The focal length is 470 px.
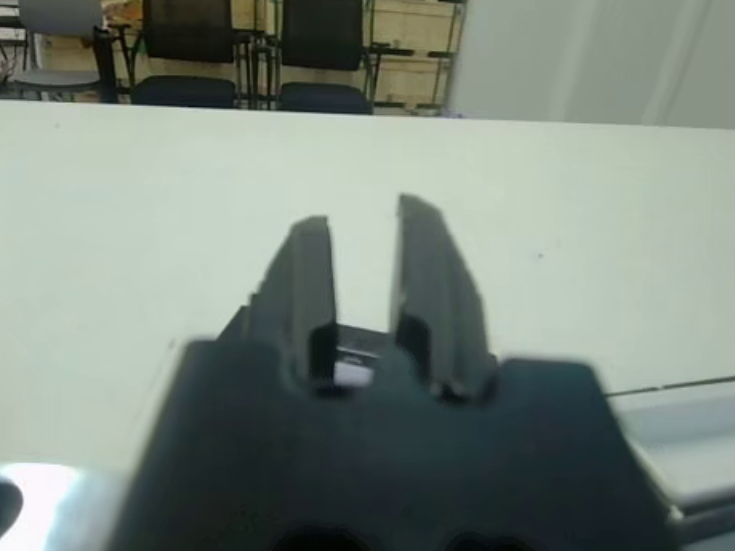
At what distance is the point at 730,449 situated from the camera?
0.179 metres

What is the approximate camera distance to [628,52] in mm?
2042

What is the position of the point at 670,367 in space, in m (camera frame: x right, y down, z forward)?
(0.141, 0.043, 0.225)

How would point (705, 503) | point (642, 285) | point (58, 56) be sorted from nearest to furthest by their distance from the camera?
point (705, 503), point (642, 285), point (58, 56)

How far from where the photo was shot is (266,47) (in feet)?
7.158

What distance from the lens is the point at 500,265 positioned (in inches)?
11.61

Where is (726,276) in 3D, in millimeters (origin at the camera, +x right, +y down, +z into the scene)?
(233, 0, 311)

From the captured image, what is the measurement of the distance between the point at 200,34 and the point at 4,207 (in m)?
2.177

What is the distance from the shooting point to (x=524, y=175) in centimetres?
45.5

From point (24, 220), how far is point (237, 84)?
2.178 meters

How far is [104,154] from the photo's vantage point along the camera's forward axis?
39.8 cm

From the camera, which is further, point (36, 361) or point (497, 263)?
point (497, 263)

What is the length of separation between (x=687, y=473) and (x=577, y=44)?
2.360 meters

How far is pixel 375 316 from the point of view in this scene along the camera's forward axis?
9.26 inches

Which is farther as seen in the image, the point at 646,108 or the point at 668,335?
the point at 646,108

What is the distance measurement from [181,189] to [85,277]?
0.417 ft

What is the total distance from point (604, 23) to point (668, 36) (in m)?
0.264

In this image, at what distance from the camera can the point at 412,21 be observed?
2.249m

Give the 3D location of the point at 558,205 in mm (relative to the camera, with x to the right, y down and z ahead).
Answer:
(157, -58, 393)

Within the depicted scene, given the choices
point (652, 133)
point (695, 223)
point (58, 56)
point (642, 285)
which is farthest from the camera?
point (58, 56)

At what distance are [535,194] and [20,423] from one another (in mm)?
386

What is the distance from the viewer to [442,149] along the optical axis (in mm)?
507

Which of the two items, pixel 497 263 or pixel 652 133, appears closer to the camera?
pixel 497 263
